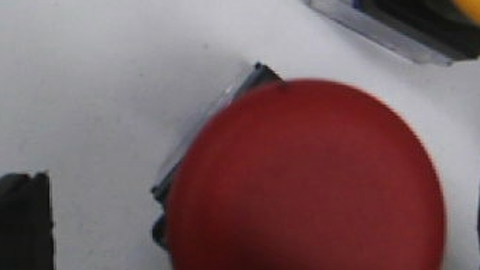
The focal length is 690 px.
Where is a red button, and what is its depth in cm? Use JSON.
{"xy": [307, 218], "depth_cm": 9.3}
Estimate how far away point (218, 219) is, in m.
0.092
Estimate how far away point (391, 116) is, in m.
0.098
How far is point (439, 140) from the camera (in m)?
0.175
